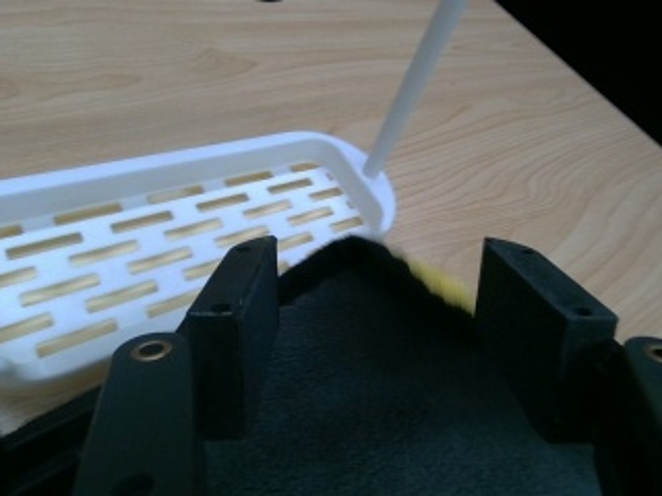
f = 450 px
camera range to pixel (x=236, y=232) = 174 mm
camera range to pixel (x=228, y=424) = 75 mm
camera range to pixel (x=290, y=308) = 168 mm
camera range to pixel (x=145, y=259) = 156 mm
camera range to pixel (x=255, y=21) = 286 mm
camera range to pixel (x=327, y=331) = 170 mm
